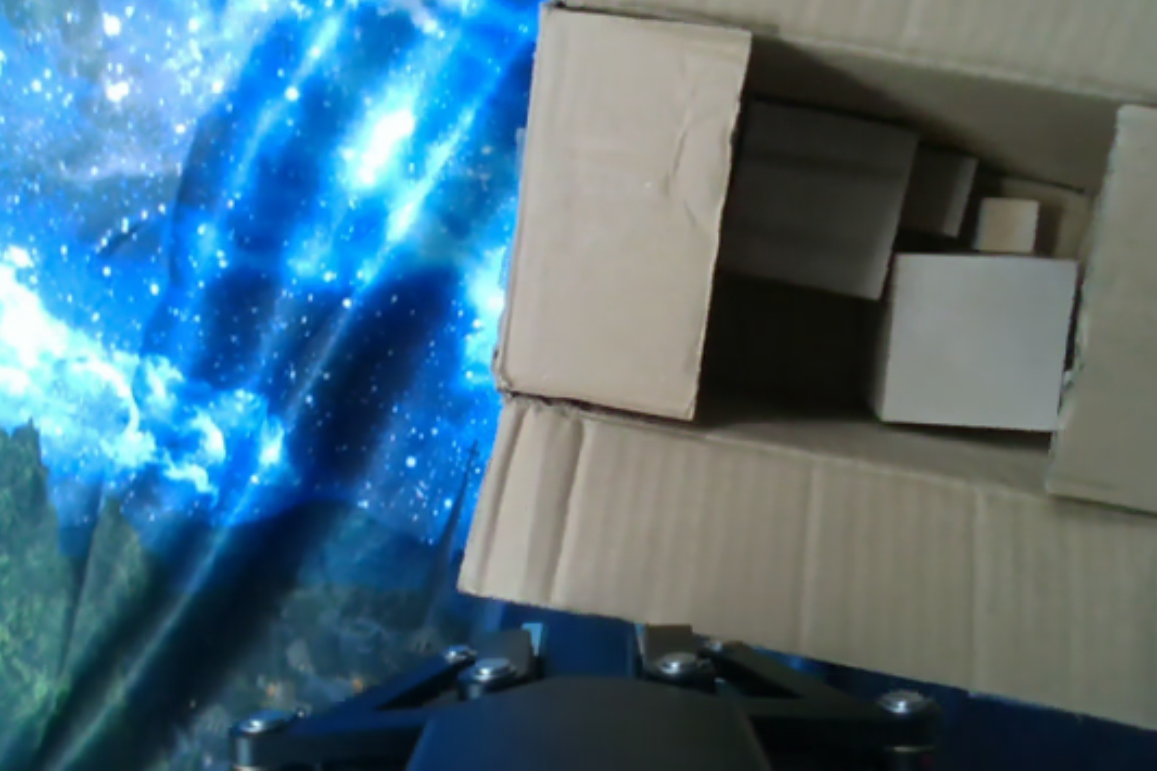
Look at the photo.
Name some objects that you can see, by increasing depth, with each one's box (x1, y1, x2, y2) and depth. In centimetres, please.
1. white box: [873, 254, 1077, 432], 33.7 cm
2. white box: [719, 102, 918, 300], 33.9 cm
3. small wooden block: [975, 198, 1040, 254], 37.4 cm

